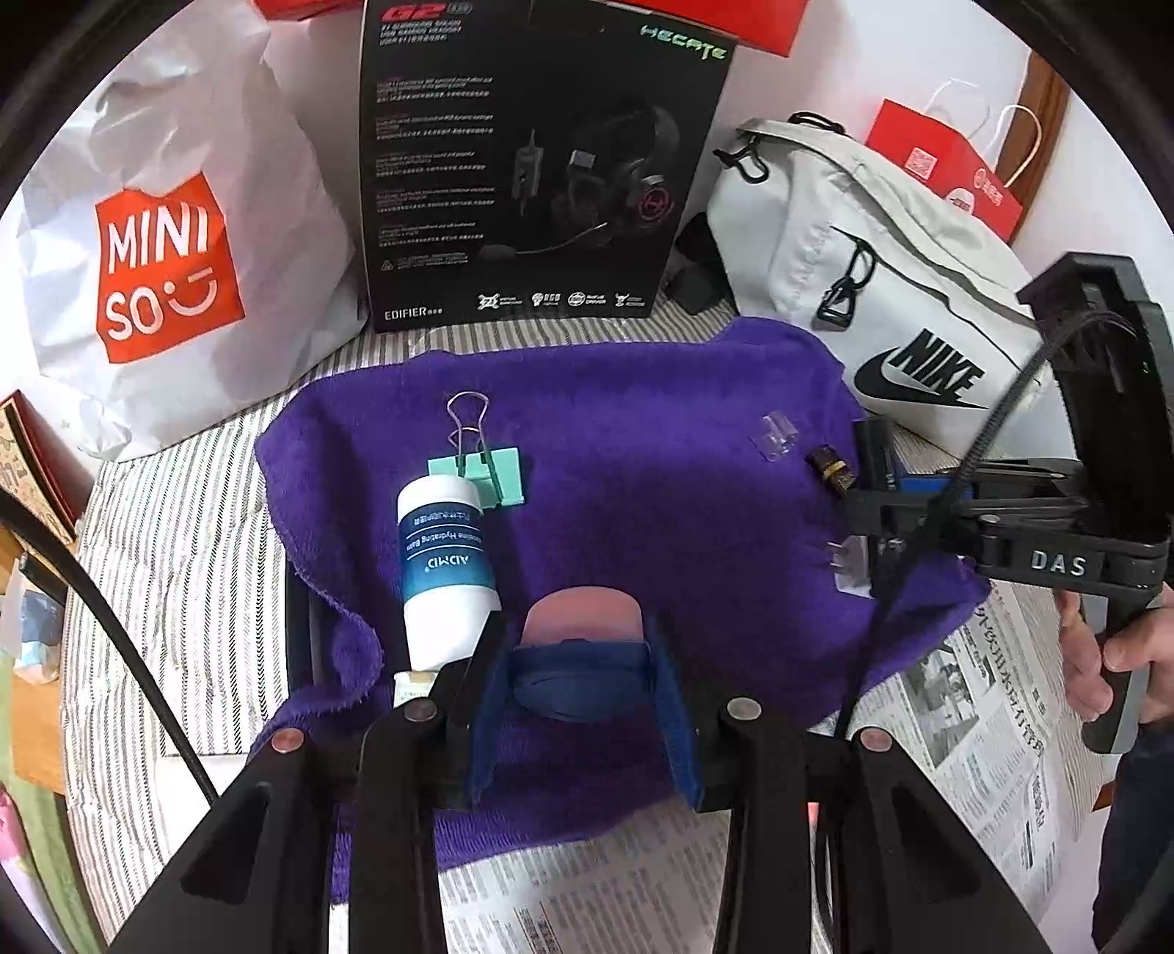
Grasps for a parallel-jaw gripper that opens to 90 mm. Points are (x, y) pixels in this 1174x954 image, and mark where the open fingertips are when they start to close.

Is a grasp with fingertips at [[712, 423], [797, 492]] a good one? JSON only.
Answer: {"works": false, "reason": "misses"}

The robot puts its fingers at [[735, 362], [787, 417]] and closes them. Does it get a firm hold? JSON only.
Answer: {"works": false, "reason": "misses"}

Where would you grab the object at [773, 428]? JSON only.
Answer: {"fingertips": [[729, 409], [809, 477]]}

